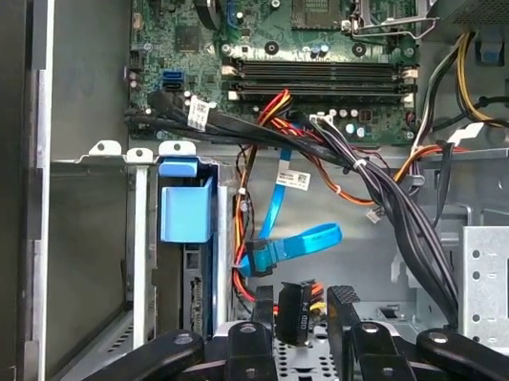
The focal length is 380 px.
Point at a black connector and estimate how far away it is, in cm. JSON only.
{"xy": [294, 313], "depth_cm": 15.8}
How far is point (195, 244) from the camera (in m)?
0.183
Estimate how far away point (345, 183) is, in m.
0.334
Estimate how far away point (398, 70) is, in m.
0.312
